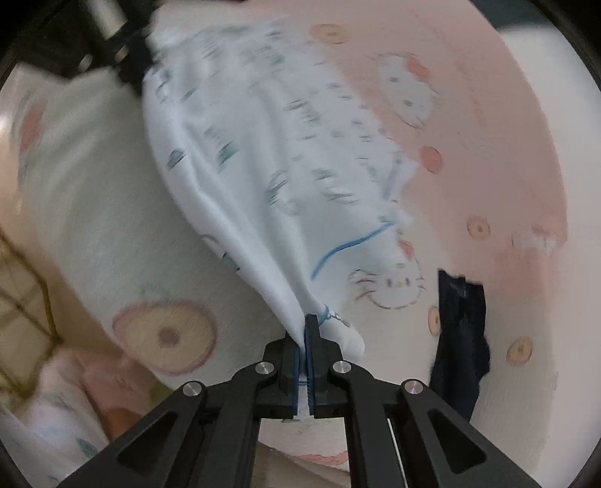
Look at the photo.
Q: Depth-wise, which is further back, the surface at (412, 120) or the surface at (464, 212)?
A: surface at (464, 212)
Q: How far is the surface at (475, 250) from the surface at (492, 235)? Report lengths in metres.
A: 0.066
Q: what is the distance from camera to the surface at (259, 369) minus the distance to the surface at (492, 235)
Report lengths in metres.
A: -0.326
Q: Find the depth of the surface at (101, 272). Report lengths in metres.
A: 0.102
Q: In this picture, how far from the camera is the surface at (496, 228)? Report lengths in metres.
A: 0.401
